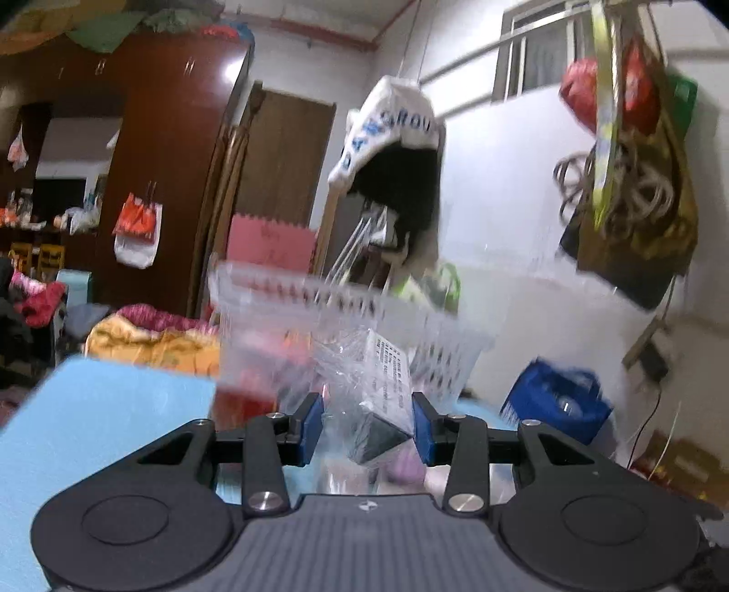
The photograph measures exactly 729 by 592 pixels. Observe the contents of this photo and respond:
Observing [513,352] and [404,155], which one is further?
[404,155]

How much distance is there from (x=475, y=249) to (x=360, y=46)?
2.620 metres

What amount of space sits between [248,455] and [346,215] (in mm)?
2835

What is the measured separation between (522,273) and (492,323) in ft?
0.628

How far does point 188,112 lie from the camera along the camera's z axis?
1774mm

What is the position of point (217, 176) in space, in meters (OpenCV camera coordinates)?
(-1.122, -1.127, 2.253)

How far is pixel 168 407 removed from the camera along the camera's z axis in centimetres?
27.2

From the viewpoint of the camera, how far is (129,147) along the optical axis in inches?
66.45

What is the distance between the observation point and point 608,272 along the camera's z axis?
487 mm

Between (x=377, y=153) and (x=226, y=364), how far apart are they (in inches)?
48.32

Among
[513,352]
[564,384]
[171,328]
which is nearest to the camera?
[564,384]

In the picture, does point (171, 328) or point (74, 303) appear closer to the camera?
point (171, 328)

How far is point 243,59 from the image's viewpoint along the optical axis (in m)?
1.779

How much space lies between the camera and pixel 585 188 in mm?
503

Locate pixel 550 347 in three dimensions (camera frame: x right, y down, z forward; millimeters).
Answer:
(501, 64, 813)

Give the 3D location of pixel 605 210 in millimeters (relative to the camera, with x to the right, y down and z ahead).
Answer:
(404, -191, 439)

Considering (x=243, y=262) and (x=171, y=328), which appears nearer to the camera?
(x=171, y=328)

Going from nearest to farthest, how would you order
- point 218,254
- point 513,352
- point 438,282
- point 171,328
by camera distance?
point 513,352
point 171,328
point 438,282
point 218,254

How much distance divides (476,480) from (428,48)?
2.309m

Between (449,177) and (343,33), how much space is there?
224.2 cm

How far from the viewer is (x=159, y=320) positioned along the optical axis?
1061 mm

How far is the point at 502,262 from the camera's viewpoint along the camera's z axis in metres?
1.015

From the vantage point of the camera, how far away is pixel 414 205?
134.8 cm
